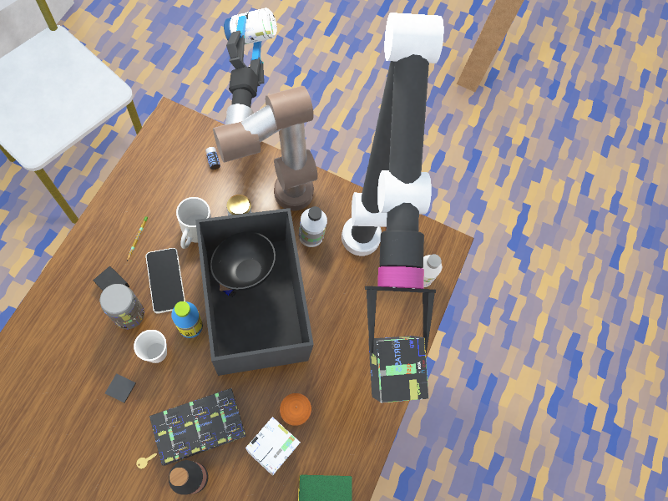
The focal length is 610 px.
The distance from the camera to the tile near (120, 388) is 1.29m.
In camera coordinates, the bottle near (187, 319) has a depth of 1.25m.
As the crow flies, the bottle near (187, 319) to the tile near (120, 388) is 0.22m.
